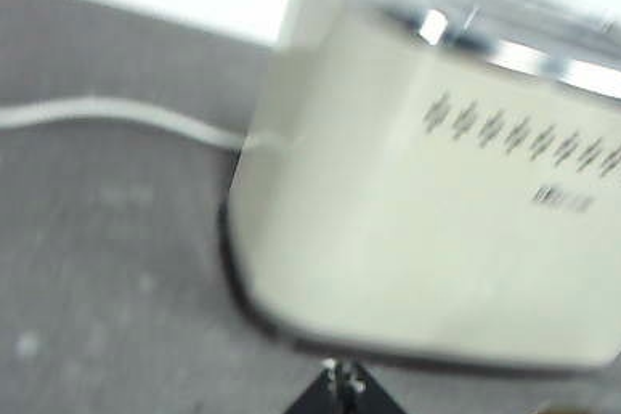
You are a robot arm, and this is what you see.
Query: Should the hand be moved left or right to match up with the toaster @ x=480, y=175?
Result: Right
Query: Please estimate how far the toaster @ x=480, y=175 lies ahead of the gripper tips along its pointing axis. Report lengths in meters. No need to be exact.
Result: 0.20 meters
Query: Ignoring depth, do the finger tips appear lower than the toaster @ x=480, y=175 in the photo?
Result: Yes
